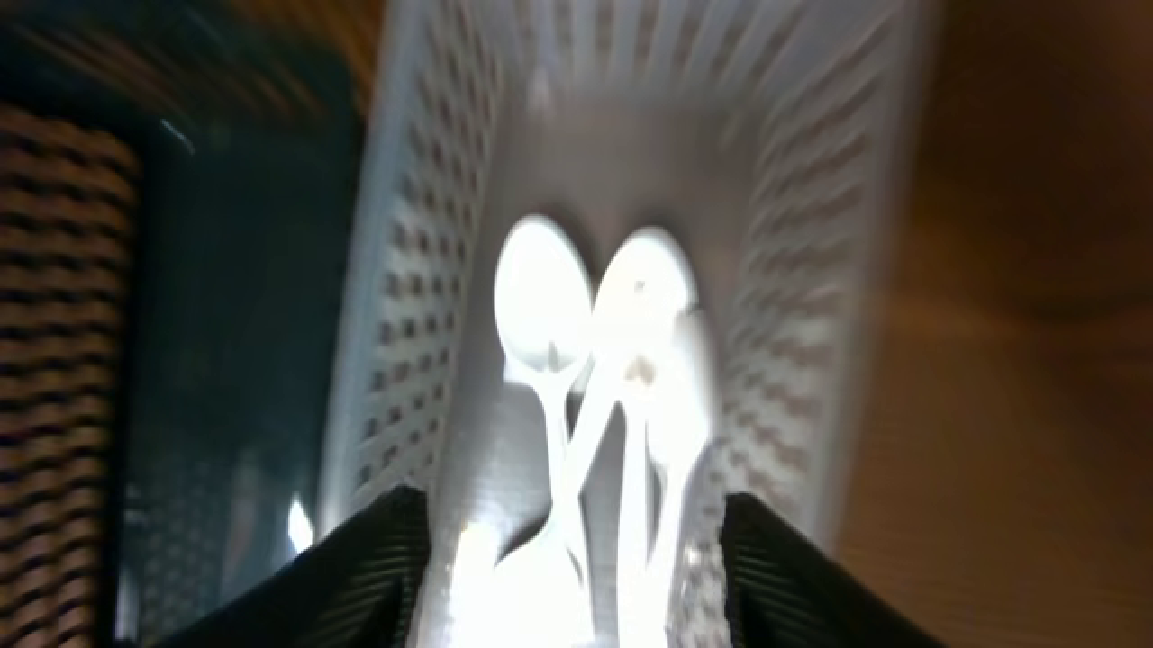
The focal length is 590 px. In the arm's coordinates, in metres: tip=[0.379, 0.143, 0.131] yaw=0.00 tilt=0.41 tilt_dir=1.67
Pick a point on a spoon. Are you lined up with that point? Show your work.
Spoon: at (543, 294)
Spot straight below the gripper: (586, 406)
Gap right in the picture ≈ -0.016 m
Gap up in the picture ≈ 0.042 m
Picture right, in the arm's axes = (cos(yaw), sin(yaw)) = (cos(0.00), sin(0.00)) = (1.000, 0.000)
Picture up, in the arm's axes = (-sin(yaw), cos(yaw)) = (0.000, 1.000)
Move = gap right · picture right + gap up · picture up = -0.016 · (1.000, 0.000) + 0.042 · (0.000, 1.000) = (-0.016, 0.042) m
Goal = tip + move = (0.379, 0.143) + (-0.016, 0.042) = (0.363, 0.185) m
Length of the move = √((-0.016)² + 0.042²) = 0.045 m
Lined up (within 0.02 m)? 0.045 ≥ 0.02, so no
